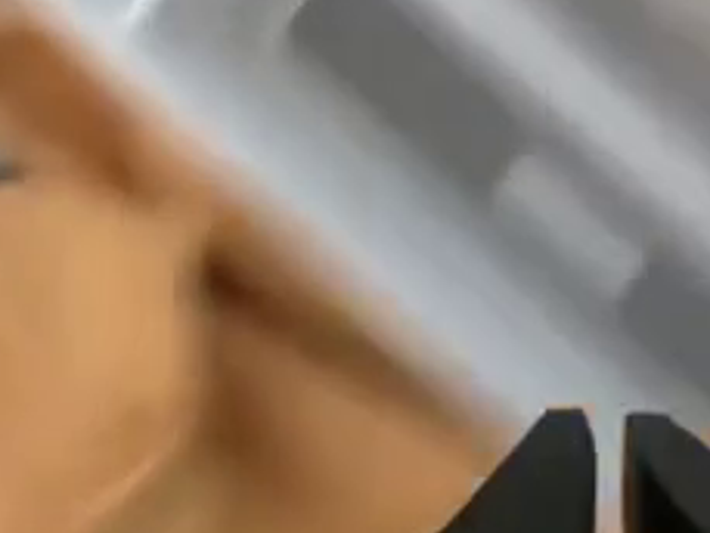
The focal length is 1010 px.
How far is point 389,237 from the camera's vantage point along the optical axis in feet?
0.796

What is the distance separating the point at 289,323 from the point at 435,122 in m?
0.068

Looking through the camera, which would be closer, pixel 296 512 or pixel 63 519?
pixel 296 512

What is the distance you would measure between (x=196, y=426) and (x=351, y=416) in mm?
31

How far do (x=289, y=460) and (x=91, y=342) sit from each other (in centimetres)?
5.0

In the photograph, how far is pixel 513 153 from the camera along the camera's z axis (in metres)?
0.246

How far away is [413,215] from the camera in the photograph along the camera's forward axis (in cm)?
25.4

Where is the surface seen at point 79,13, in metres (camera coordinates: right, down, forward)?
(-0.059, -0.056, 0.236)

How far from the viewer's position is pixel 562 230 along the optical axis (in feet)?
0.801

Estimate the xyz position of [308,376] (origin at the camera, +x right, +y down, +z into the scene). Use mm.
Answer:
(-9, 23, 210)

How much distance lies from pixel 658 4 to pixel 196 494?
0.147m

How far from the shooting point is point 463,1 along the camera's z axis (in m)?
0.239

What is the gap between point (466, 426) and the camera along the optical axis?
215mm

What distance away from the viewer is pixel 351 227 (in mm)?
234

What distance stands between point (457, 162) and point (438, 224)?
0.016 meters

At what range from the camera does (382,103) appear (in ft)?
0.843

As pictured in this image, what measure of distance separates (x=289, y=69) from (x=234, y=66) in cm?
1.5

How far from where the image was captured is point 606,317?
242 millimetres

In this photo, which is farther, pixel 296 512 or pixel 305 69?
pixel 305 69

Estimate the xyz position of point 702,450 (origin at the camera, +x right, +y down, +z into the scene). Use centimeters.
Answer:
(3.1, 1.7, 8.8)
